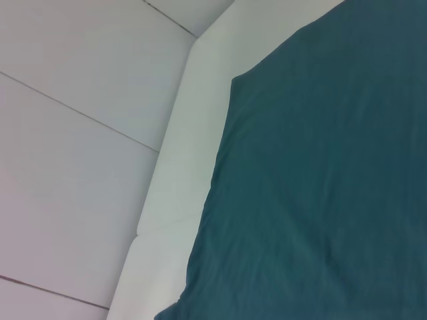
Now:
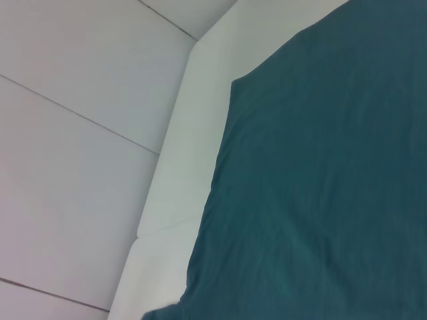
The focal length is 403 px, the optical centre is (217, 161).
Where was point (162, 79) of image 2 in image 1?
[162, 77]
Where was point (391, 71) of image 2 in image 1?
[392, 68]
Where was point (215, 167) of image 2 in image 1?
[215, 164]
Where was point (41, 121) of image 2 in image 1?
[41, 118]
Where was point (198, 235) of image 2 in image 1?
[198, 232]
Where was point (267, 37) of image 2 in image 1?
[267, 35]
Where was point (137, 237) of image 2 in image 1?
[136, 235]
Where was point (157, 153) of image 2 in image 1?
[157, 151]
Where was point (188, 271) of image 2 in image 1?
[188, 269]
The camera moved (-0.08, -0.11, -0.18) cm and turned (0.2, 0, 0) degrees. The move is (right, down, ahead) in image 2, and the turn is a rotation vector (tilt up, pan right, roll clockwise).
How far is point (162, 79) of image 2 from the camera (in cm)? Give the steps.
In image 1: (162, 77)
Lens distortion: small
Without the rotation = (162, 77) rotated by (-0.2, 0, 0) degrees = (162, 78)
Shift in y = 78 - 79 = -1 px, too small to triangulate
Depth ~ 106.8 cm
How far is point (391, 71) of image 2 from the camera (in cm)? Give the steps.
In image 1: (392, 68)
Lens distortion: small
Without the rotation = (392, 68) rotated by (-0.2, 0, 0) degrees = (392, 69)
Shift in y = 69 - 71 = -2 px, too small to triangulate
Depth ~ 44.8 cm
